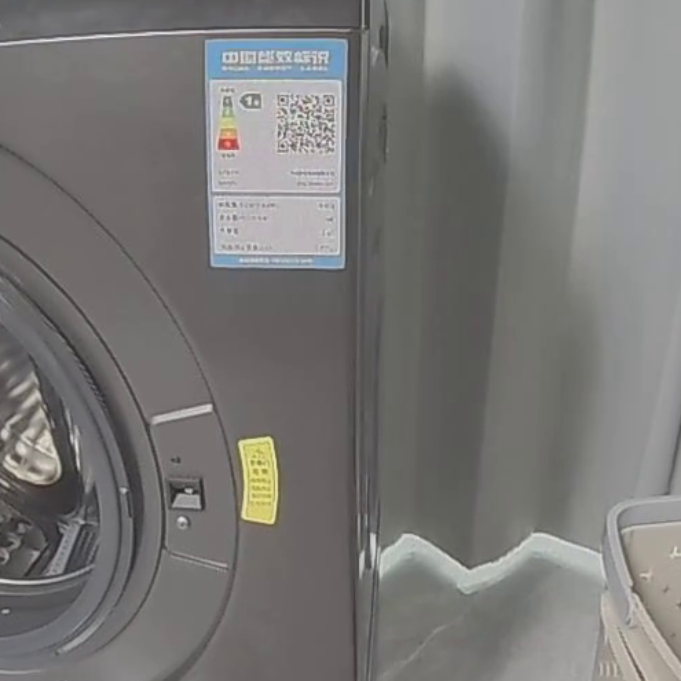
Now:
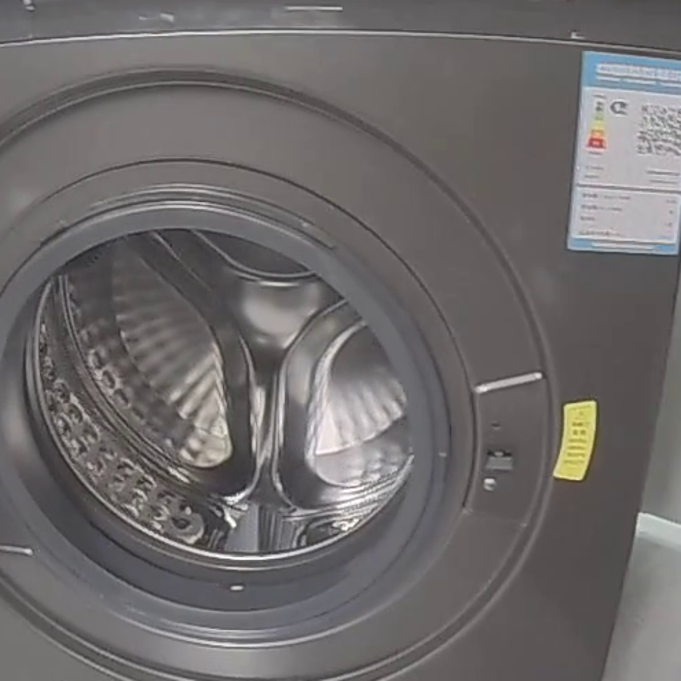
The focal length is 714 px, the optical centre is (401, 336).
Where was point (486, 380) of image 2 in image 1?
[159, 411]
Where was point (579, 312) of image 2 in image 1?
[237, 339]
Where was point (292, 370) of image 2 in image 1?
hidden
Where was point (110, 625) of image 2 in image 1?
out of view
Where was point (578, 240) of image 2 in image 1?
[222, 256]
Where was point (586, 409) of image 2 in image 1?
[262, 446]
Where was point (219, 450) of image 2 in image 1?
[46, 467]
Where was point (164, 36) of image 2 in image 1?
out of view
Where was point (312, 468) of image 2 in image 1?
hidden
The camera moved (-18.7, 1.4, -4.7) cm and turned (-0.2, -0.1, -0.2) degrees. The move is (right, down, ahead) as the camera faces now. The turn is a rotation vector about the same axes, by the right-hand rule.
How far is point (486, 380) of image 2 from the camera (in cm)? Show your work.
Same point in image 1: (159, 411)
Lens distortion: too large to triangulate
Estimated depth ≈ 43.6 cm
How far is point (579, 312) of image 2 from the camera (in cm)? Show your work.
Same point in image 1: (237, 339)
Lens distortion: small
Corrected for the turn = (237, 339) rotated by (0.2, 0.1, 0.2) degrees = (238, 336)
Shift in x = 238 - 579 = -341 px
Pixels from centre = 238 - 401 = -163 px
Depth = (focal length * move right - pixels from centre * move ahead) / shift = (714 * (-18.7) - (-163) * (-4.7)) / (-341) = (-13351.8 - 766.1) / (-341) = -14117.9 / (-341) = 41.4 cm
